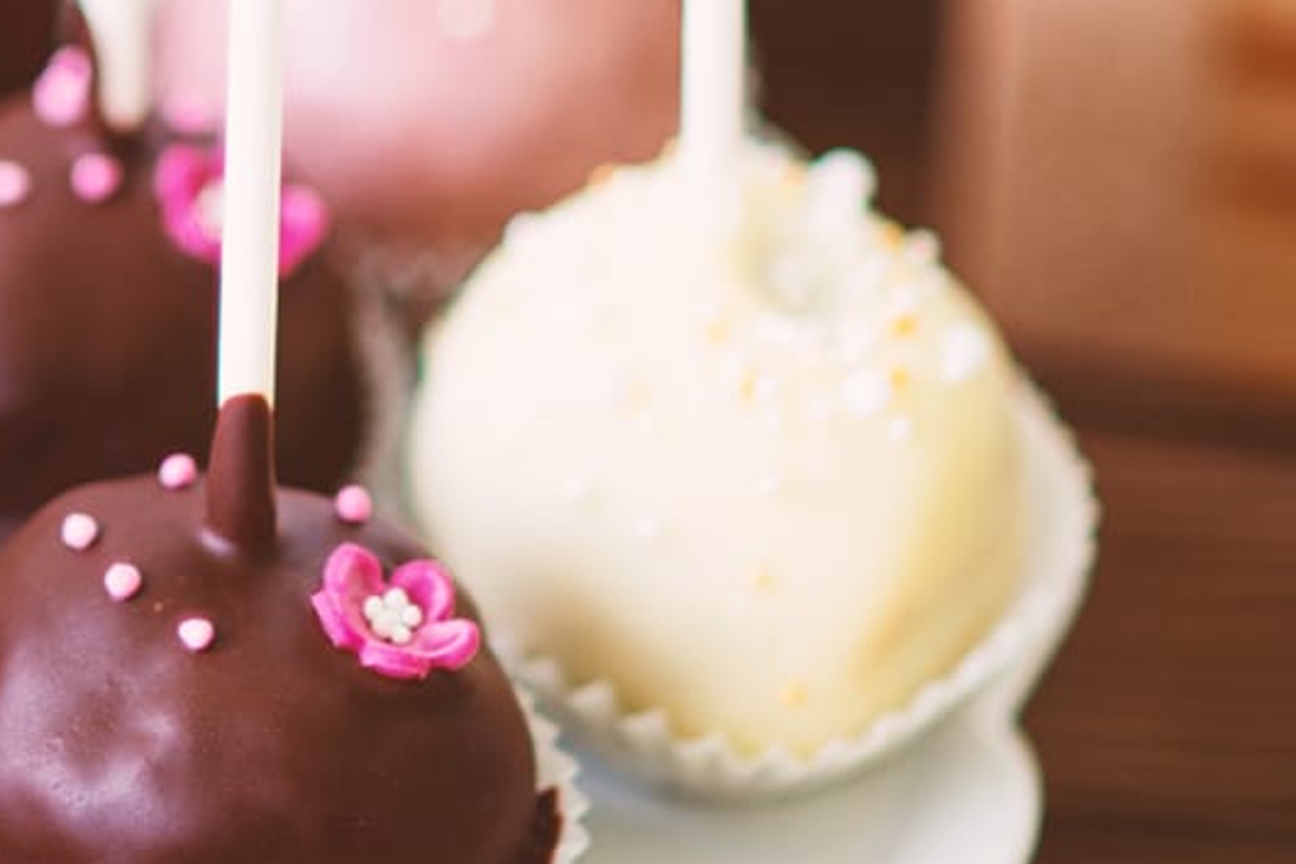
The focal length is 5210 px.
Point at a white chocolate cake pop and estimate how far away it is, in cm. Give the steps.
Pixel: (726, 450)
Edge pixels: (450, 308), (1009, 599)
Apparent size = √((1009 - 450)² + (599 - 308)²) = 630 px
Physical size ≈ 4.4 cm
Depth = focal length × physical size / apparent size = 5210 × 4.4 / 630 = 36.4 cm
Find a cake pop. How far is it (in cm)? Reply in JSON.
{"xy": [220, 618], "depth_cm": 33.4}
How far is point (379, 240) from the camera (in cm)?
41.8
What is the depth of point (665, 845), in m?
0.373
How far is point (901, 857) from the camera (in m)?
0.368
